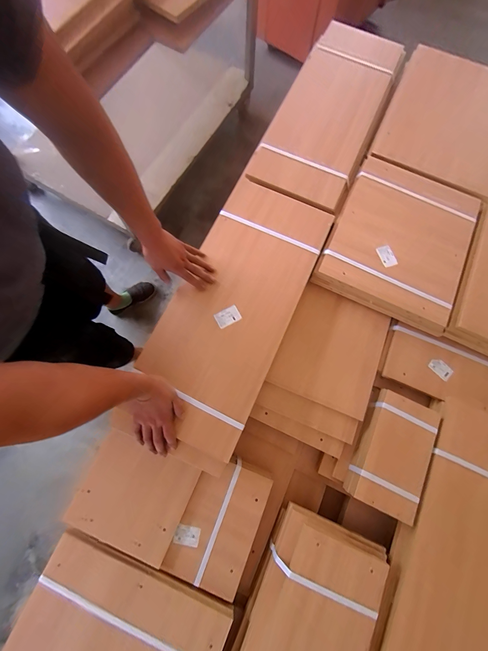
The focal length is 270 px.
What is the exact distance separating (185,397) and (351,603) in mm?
558

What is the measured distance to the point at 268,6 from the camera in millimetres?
1756

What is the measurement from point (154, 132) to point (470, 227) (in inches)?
57.27

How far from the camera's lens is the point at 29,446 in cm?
117.9

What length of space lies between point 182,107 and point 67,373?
166.1 cm

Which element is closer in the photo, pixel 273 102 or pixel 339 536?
pixel 339 536

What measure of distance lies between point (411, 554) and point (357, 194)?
93.7 centimetres

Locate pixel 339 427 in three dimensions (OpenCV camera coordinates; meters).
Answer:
(0.246, 0.264, 0.700)

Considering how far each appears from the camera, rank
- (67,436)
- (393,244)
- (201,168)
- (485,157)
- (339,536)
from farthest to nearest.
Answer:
(201,168)
(67,436)
(485,157)
(393,244)
(339,536)

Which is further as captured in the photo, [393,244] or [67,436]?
[67,436]

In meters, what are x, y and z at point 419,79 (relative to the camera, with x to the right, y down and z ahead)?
(0.670, -0.941, 1.034)

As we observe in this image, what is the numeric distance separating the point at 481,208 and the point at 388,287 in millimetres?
425

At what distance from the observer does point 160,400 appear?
0.569m

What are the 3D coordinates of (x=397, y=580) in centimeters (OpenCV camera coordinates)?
(35.1, 58.5, 62.0)

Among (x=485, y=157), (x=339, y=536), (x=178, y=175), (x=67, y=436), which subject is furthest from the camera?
(x=178, y=175)

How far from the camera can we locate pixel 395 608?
59.8 centimetres

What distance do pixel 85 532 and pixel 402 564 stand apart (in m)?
0.734

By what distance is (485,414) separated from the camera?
69.1 centimetres

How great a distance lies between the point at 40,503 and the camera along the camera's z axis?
1.086 metres

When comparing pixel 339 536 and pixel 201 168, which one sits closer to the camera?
pixel 339 536

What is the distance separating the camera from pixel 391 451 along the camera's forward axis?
66.2cm

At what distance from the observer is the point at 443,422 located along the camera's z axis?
2.242ft

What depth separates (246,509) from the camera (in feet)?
2.182
